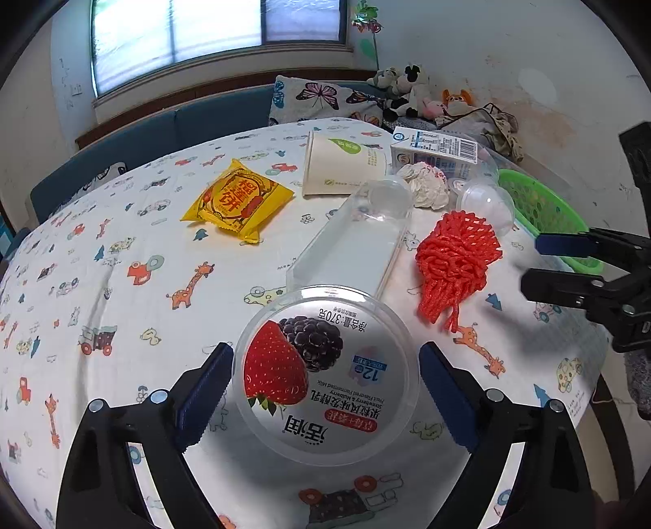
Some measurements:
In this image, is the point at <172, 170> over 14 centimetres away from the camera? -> yes
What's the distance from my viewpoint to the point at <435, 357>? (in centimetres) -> roughly 9.6 centimetres
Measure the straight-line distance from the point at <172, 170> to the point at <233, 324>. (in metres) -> roughly 0.356 metres
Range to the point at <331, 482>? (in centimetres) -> roughly 9.9 centimetres
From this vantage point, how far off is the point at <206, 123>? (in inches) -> roughly 36.8 inches
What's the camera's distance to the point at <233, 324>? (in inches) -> roughly 6.5 inches
